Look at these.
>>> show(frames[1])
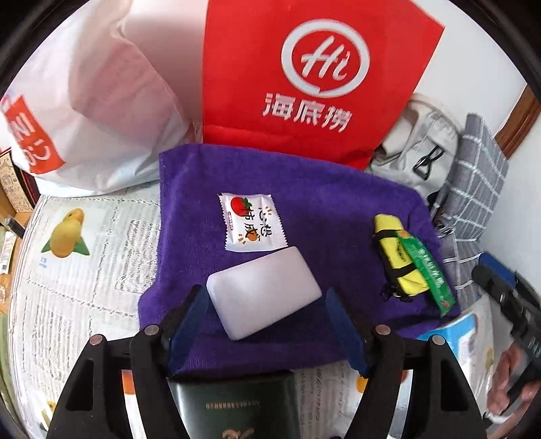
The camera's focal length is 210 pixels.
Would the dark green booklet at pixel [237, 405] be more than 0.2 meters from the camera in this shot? No
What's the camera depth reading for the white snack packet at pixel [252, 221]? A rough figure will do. Maybe 0.20 meters.
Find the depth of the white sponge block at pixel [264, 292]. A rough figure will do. Depth: 0.14 meters.
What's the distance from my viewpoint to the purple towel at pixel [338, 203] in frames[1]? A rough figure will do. The camera is 0.25 meters from the purple towel at pixel [338, 203] in frames[1].
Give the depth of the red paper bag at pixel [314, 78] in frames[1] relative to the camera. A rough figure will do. Around 0.15 meters.
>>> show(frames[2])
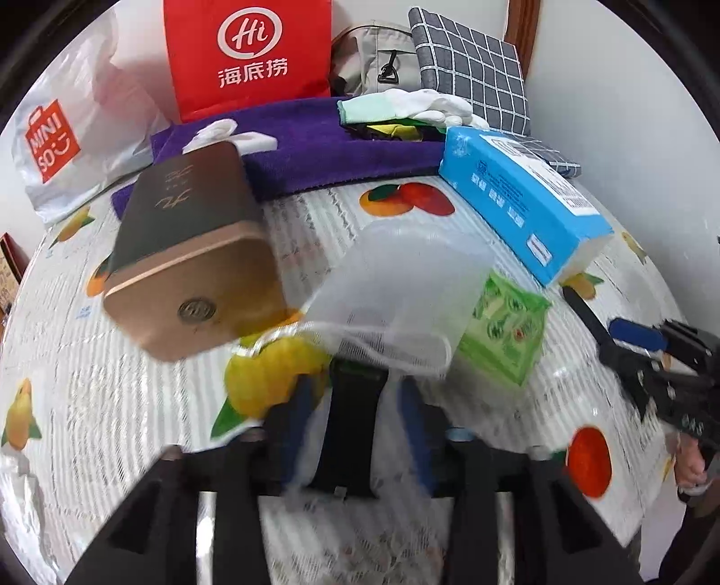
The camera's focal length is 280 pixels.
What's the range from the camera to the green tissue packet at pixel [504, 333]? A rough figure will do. Its depth is about 0.12 meters.
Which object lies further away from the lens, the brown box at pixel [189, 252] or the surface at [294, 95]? Looks like the surface at [294, 95].
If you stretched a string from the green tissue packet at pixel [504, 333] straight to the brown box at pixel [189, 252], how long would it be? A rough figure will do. Roughly 0.14 meters.
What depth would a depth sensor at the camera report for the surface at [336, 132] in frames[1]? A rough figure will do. It's about 0.21 meters away.
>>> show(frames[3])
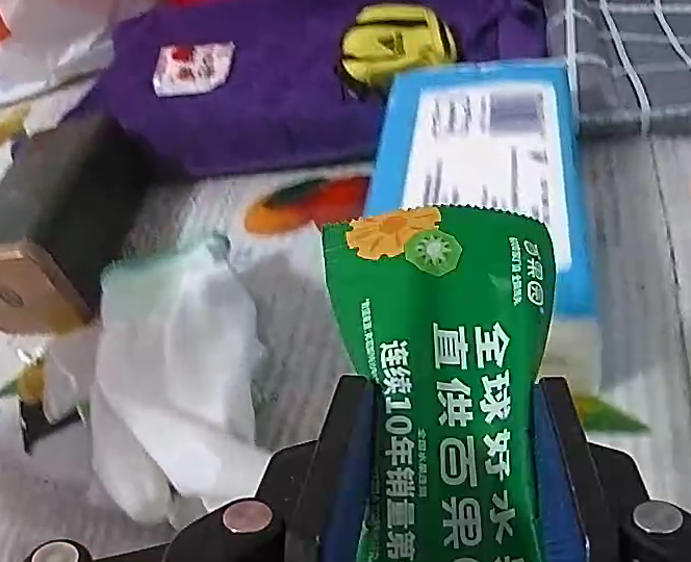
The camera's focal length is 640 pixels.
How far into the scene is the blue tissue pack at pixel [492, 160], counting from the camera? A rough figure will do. Estimated at 0.25 meters.
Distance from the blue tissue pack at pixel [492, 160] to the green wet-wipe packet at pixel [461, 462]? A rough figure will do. Close to 0.17 meters.
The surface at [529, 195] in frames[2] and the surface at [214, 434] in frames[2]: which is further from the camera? The surface at [529, 195] in frames[2] is deeper.
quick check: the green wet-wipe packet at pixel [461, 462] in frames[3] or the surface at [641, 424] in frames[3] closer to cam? The green wet-wipe packet at pixel [461, 462] in frames[3] is in front.
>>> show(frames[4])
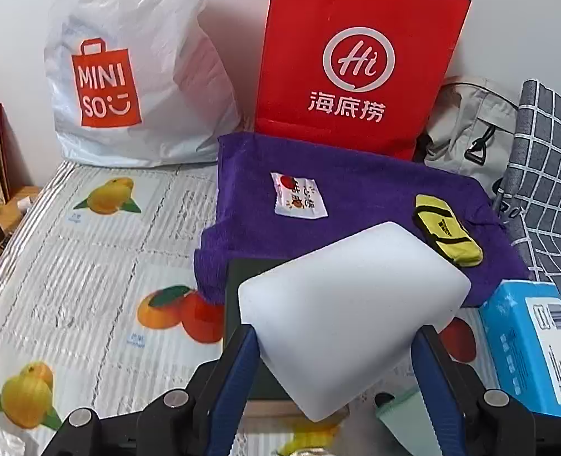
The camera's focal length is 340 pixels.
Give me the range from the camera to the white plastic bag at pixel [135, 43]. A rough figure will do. Its depth is about 0.27 meters.
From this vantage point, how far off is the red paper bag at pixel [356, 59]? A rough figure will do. 0.36 meters, roughly.
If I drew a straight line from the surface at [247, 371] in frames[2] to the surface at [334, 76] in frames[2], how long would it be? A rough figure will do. Best guess: 0.44 meters.
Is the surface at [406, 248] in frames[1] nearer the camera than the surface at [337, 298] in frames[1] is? No
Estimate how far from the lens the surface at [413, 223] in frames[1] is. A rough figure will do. Close to 0.25 meters.
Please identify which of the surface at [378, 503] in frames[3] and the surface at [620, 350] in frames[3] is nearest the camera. Looks like the surface at [378, 503] in frames[3].
